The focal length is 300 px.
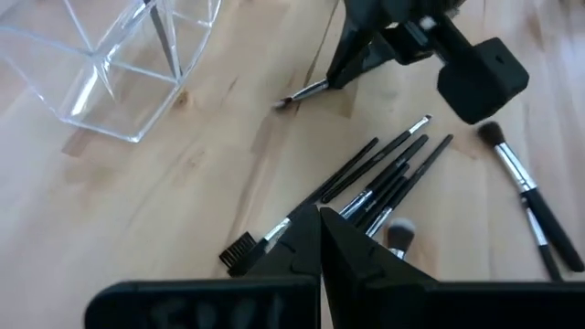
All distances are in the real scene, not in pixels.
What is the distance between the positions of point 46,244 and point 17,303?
0.097 feet

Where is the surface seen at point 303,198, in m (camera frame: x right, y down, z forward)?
(0.006, 0.022, 0.208)

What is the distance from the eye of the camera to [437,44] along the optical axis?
0.194m

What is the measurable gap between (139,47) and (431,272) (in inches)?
10.92

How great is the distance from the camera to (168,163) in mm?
197

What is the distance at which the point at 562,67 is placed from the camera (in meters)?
0.363

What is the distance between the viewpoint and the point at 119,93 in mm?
210

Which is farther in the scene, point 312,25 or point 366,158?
point 312,25

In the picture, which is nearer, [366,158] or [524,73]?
[524,73]

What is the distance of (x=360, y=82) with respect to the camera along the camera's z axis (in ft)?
0.886

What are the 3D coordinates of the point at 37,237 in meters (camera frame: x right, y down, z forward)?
(-0.142, 0.038, 0.161)

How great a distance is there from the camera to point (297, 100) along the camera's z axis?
244mm

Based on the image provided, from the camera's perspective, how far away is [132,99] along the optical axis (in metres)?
0.211

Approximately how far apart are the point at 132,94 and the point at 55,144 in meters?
0.058

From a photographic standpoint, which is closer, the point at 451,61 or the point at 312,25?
the point at 451,61

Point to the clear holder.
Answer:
(119,68)

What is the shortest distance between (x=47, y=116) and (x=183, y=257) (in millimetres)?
130

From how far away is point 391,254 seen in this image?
70 mm
